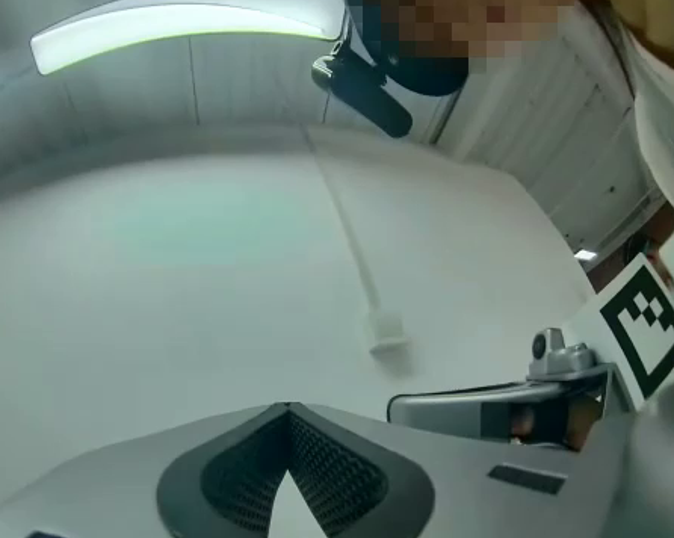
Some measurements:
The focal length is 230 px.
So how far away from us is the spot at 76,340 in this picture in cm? 30.2 cm
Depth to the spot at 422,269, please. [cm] 72.1 cm
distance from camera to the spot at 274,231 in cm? 64.7 cm
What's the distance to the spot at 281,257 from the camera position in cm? 60.0 cm
